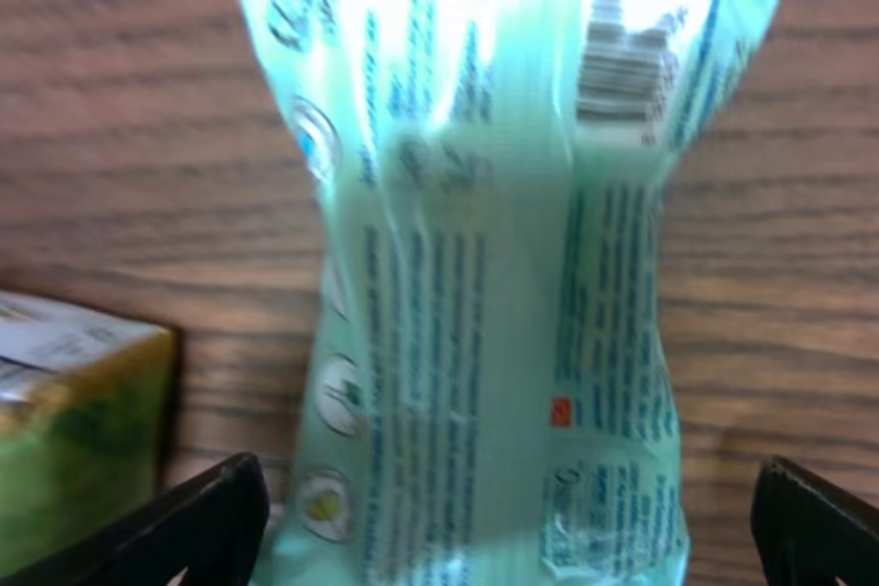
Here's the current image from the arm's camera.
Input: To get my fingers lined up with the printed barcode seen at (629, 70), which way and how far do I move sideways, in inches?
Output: 0.7 inches right.
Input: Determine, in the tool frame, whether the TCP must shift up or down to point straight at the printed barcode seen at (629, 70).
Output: Up.
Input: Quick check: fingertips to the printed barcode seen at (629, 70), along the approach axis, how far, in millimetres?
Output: 10 millimetres.
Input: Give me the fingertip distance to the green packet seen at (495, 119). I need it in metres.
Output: 0.062 metres.
